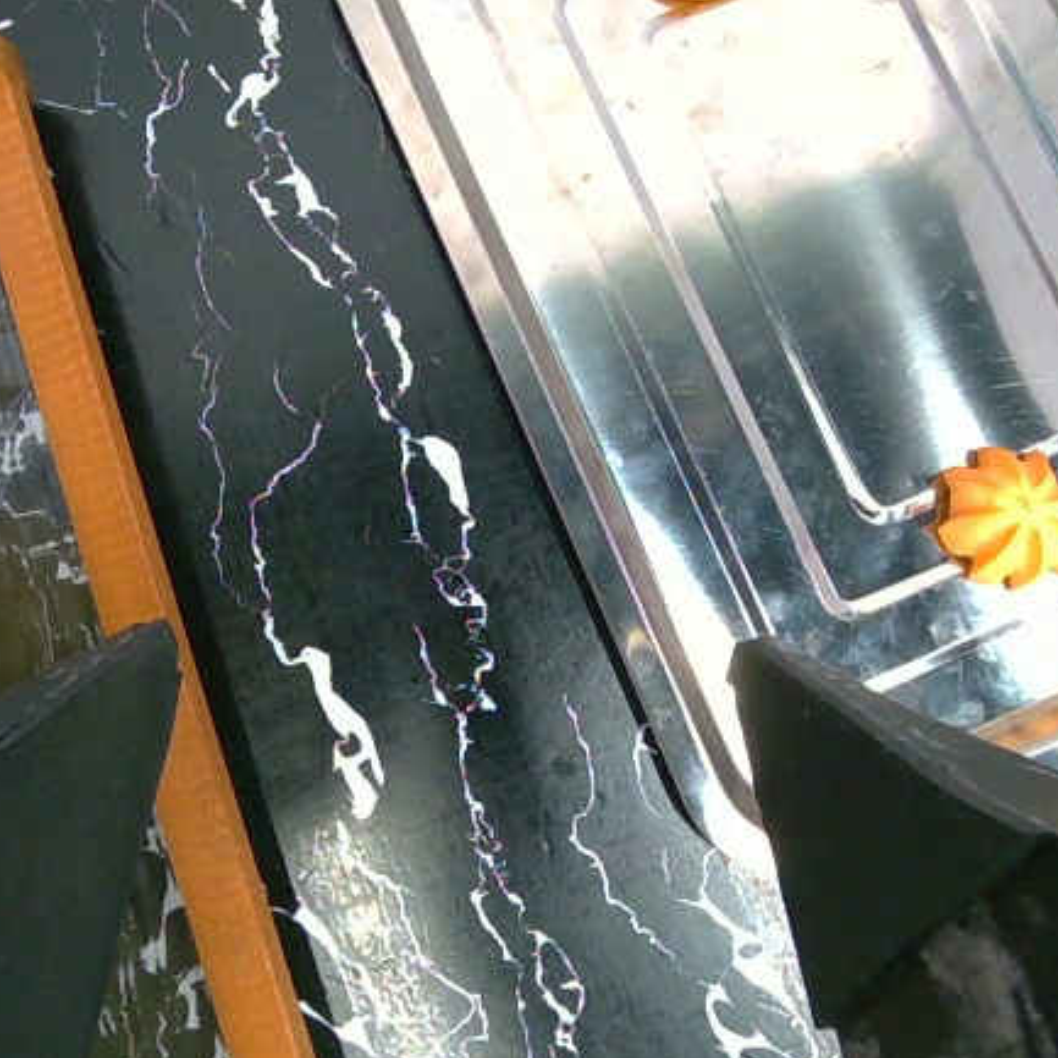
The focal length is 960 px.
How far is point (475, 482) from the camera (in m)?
0.291
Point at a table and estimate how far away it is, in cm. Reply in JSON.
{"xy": [372, 550], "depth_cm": 28.9}
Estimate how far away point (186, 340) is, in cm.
29.7
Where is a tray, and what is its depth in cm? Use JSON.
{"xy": [494, 306], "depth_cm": 29.2}
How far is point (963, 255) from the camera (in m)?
0.298
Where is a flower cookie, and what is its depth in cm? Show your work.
Position in the image: (1010, 516)
Endpoints: (1010, 450), (1010, 587)
Size in the image = 587 - 450 = 137 px
Actual size ~ 4.1 cm
Distance from the camera = focal length * actual size / size in the image = 960 * 4.1 / 137 = 28.7 cm
